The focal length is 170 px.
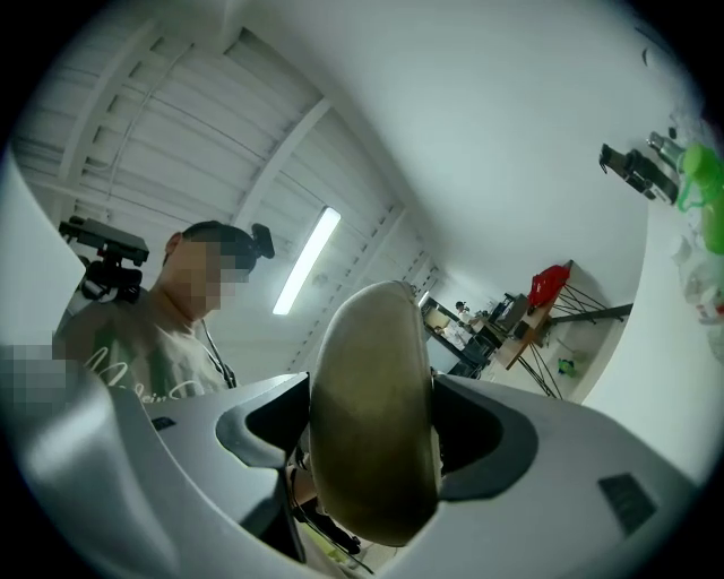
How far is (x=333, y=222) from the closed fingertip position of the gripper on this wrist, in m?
1.531

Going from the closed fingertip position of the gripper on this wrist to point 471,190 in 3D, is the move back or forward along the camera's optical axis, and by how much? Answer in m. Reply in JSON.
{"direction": "forward", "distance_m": 1.028}

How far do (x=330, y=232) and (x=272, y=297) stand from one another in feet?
3.662

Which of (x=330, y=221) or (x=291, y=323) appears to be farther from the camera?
(x=291, y=323)

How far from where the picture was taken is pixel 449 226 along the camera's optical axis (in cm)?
200.6

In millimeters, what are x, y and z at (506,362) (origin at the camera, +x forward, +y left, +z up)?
(1072, -1122, -547)

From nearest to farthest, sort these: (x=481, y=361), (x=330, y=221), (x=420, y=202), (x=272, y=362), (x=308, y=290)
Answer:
(x=330, y=221), (x=420, y=202), (x=308, y=290), (x=272, y=362), (x=481, y=361)

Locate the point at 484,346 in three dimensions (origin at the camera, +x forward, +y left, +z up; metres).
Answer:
(3.814, -3.124, -1.383)

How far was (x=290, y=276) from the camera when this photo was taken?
1483 millimetres

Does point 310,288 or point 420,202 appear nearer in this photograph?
point 420,202

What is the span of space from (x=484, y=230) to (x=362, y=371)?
6.681ft

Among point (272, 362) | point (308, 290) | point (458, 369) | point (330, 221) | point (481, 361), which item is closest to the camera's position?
point (330, 221)

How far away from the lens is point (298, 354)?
2.987 metres

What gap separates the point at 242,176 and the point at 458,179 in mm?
1742

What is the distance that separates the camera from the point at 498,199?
100.2 centimetres

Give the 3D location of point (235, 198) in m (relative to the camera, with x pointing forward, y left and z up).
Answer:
(1.111, 1.075, 0.794)

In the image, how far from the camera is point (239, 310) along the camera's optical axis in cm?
169.5

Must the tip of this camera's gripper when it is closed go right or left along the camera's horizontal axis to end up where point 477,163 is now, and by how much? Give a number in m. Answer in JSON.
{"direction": "right", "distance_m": 0.748}

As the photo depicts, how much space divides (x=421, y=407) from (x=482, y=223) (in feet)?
6.355

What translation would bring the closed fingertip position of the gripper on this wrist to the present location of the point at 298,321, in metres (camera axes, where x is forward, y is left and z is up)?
(2.376, 1.012, -0.376)

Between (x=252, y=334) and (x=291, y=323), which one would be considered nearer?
(x=252, y=334)

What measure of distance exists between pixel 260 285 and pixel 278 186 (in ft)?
3.474

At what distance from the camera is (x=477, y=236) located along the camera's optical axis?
1.733 metres

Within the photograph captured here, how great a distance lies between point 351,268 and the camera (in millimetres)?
2584

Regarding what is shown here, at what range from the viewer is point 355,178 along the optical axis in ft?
5.610

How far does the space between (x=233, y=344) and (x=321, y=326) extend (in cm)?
137.1

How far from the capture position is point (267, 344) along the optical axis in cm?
229.6
